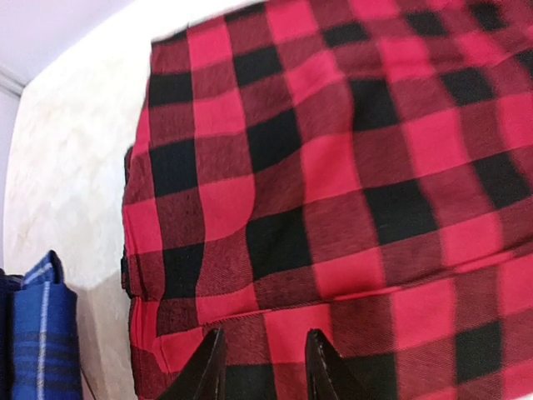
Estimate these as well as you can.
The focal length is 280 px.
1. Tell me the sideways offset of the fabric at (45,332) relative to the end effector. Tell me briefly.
About 12 centimetres left, I think.
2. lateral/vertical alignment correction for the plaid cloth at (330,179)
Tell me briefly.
Move 4 centimetres right and 2 centimetres up to align with the plaid cloth at (330,179).
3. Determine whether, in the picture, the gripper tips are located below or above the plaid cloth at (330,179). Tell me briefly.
In the picture, the gripper tips are below the plaid cloth at (330,179).
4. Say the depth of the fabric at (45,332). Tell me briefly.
11 centimetres or so.
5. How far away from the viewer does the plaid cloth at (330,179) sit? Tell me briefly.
Its depth is about 17 centimetres.
